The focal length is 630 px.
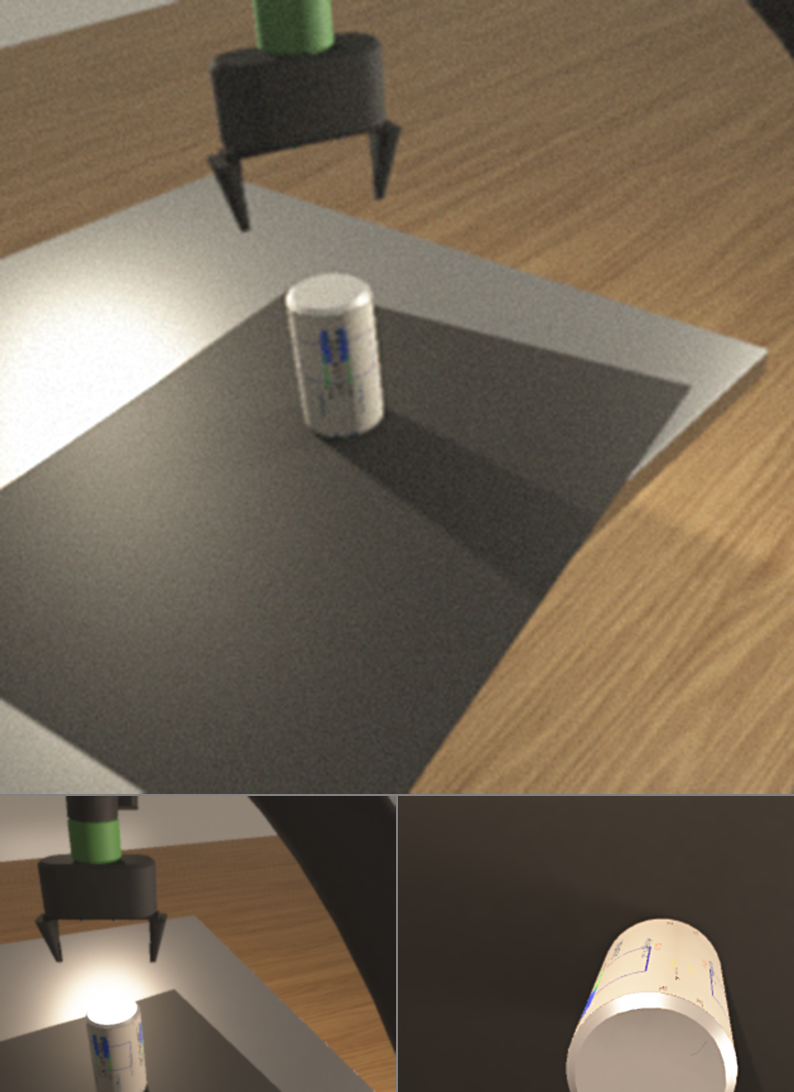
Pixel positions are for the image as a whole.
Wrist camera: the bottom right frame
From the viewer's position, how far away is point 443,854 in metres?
0.354

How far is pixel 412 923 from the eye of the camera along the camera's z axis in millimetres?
368

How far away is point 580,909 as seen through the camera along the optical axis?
35.2 centimetres

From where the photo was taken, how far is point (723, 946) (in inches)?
13.65

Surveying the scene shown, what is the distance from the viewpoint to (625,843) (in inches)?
13.32

